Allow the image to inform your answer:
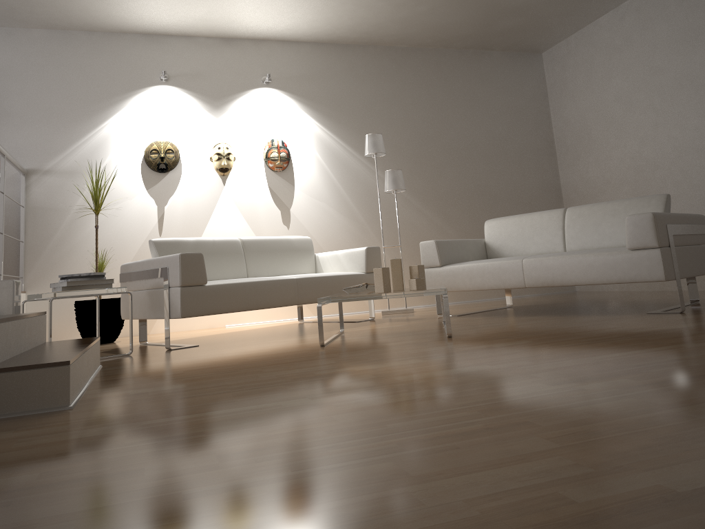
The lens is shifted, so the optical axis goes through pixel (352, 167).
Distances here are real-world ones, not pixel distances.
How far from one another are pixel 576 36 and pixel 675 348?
16.7 ft

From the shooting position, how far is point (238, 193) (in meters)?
5.77

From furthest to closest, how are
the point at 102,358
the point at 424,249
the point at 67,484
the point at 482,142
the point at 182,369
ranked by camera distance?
the point at 482,142
the point at 424,249
the point at 102,358
the point at 182,369
the point at 67,484

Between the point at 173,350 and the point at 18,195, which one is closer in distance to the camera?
the point at 173,350

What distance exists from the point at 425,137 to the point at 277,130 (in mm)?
1609

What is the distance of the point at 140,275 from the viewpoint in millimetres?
4035

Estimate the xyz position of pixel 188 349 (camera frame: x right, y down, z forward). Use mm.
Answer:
(-983, 1091, 3624)

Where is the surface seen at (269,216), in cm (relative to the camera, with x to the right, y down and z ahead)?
(-80, 47, 582)

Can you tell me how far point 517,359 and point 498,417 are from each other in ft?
2.93

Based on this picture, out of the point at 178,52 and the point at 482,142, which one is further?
the point at 482,142

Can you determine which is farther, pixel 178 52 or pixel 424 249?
pixel 178 52

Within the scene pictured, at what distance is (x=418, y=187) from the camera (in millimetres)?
6372

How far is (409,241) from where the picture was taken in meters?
6.22

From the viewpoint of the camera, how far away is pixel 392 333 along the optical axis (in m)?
3.63

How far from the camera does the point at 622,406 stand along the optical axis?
1402 millimetres

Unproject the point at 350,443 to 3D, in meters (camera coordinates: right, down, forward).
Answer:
(0.00, 0.58, 1.27)

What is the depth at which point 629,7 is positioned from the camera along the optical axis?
590cm

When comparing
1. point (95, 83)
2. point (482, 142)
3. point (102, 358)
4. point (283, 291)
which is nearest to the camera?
point (102, 358)

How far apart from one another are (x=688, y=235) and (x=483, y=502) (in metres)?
3.38

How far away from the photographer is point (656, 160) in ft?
18.4

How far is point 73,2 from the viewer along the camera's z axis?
5.07 meters

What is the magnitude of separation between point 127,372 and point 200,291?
39.1 inches

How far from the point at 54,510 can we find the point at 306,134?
5.17 meters
